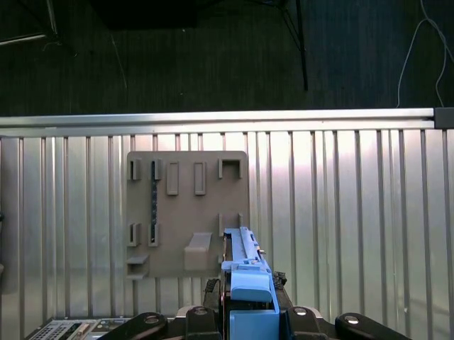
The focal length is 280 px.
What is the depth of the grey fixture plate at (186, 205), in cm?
48.0
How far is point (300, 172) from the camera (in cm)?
49.4
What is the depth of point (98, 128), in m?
0.490
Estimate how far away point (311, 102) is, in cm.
132.5
